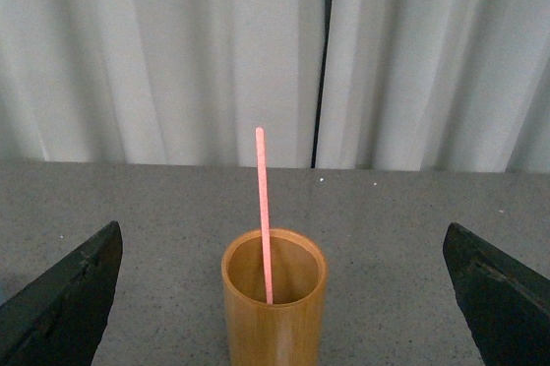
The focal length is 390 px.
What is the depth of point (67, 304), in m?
0.074
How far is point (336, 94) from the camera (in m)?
0.577
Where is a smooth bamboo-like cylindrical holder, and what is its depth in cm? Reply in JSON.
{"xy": [274, 328], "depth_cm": 27.4}
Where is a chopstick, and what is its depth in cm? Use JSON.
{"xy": [264, 200], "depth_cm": 31.4}
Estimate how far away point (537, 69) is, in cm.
53.2
